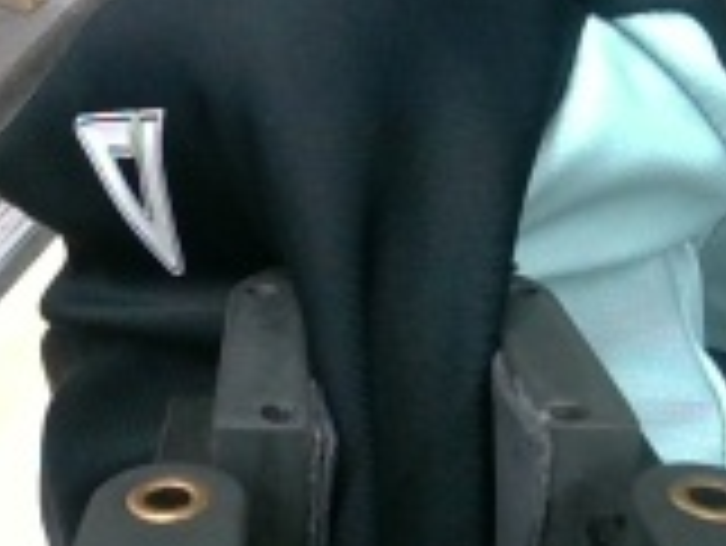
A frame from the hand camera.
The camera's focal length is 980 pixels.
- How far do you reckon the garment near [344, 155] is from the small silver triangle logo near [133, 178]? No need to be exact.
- That's roughly 4cm.
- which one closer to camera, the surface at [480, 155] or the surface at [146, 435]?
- The surface at [480, 155] is closer to the camera.
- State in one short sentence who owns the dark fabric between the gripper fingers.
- The photo doesn't show who owns the dark fabric, so I can't tell.
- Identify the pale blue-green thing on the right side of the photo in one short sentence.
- It is a piece of smooth, folded fabric.
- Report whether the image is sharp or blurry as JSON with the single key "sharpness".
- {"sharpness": "blurry"}
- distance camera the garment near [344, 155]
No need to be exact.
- 10cm from the camera.
